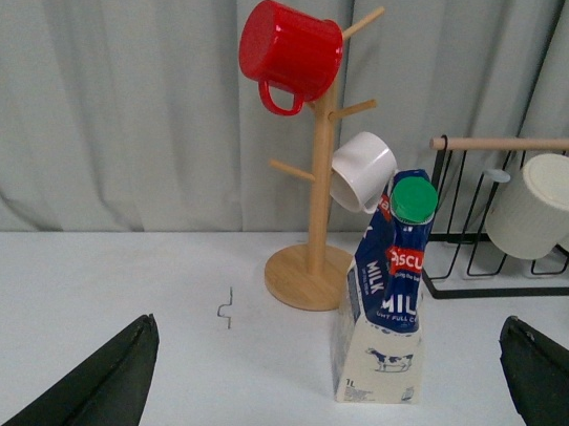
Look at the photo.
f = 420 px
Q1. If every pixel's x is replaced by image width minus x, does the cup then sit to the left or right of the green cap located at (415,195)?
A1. right

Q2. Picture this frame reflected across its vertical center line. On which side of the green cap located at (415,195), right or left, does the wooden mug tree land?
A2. right

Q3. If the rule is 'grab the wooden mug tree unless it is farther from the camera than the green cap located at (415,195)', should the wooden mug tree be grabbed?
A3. no

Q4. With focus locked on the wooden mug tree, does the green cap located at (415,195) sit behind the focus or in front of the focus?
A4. in front of the focus

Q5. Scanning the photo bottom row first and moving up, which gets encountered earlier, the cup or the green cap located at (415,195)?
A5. the green cap

